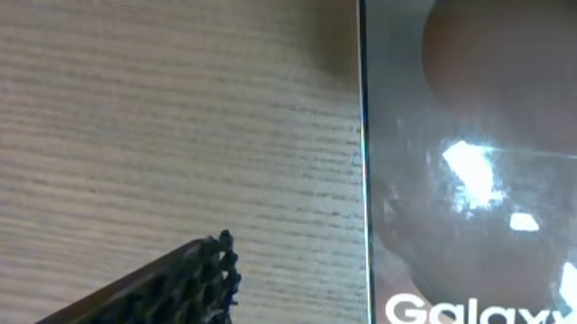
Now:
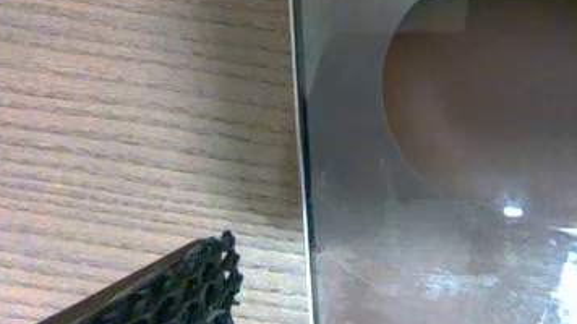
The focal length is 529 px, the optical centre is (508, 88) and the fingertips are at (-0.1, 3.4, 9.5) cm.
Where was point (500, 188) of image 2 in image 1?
[506, 125]
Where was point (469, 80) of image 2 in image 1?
[483, 45]
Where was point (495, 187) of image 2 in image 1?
[503, 124]
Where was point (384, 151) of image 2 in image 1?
[423, 99]
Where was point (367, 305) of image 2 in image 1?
[408, 218]
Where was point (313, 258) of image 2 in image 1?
[368, 181]
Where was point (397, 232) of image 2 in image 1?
[432, 158]
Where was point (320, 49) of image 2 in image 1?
[376, 24]
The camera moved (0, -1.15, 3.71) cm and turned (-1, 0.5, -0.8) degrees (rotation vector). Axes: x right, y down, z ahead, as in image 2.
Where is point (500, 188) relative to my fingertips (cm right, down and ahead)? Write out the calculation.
Same point in image 1: (506, 125)
Lens distortion: small
Without the rotation = (506, 125) rotated by (1, -0.5, 0.8) degrees = (501, 116)
Disparity in y = 116 - 188 = -72 px
Pixels from centre = 116 - 88 = 28 px
Depth = (focal length × move down - pixels from centre × move ahead) / disparity = (529 × (-1.15) - 28 × 3.71) / (-72) = (-608.35 - 103.88) / (-72) = -712.23 / (-72) = 9.9 cm
Right of the camera = (x - centre x) × depth / focal length = (500 - 508) × 9.9 / 529 = -0.1 cm
Down from the camera = (y - centre y) × depth / focal length = (188 - 88) × 9.9 / 529 = 1.9 cm
Offset = (right, down, depth) - fingertips = (-0.1, 1.9, 9.9) - (-0.1, 3.4, 9.5) = (0.0, -1.5, 0.4) cm
Is that point where the fingertips would close? maybe
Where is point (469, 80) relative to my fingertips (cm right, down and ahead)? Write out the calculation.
Same point in image 1: (483, 45)
Lens distortion: small
Without the rotation = (483, 45) rotated by (1, -0.5, 0.8) degrees = (479, 35)
Disparity in y = 35 - 80 = -45 px
Pixels from centre = 35 - 88 = -53 px
Depth = (focal length × move down - pixels from centre × move ahead) / disparity = (529 × (-1.15) - (-53) × 3.71) / (-45) = (-608.35 - (-196.63)) / (-45) = -411.72 / (-45) = 9.1 cm
Right of the camera = (x - centre x) × depth / focal length = (469 - 508) × 9.1 / 529 = -0.7 cm
Down from the camera = (y - centre y) × depth / focal length = (80 - 88) × 9.1 / 529 = -0.1 cm
Offset = (right, down, depth) - fingertips = (-0.7, -0.1, 9.1) - (-0.1, 3.4, 9.5) = (-0.6, -3.5, -0.4) cm
Is that point where the fingertips would close? no
